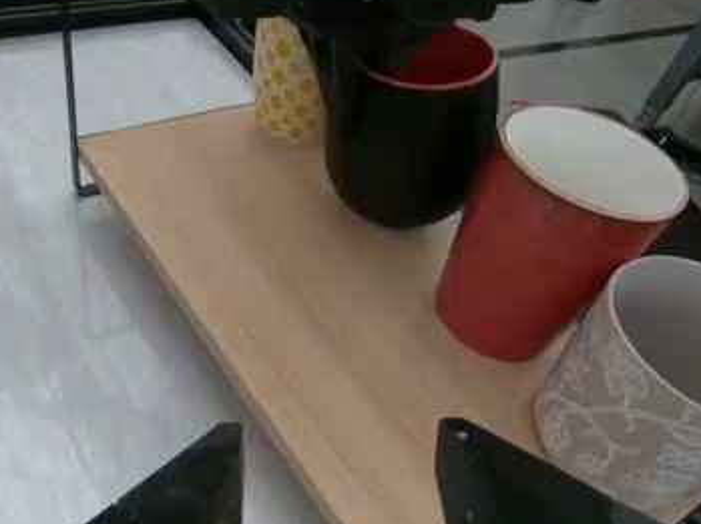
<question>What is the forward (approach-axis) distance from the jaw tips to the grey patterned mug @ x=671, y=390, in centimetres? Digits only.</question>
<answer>13.4</answer>
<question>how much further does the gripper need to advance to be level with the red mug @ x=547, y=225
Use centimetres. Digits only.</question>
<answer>20.2</answer>
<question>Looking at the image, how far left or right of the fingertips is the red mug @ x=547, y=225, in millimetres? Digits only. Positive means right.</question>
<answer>+114</answer>
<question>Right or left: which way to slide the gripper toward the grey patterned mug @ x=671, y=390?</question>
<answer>right</answer>
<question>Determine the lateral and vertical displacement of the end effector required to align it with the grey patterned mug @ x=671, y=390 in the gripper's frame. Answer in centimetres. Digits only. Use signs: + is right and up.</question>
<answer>+14.5, -5.4</answer>
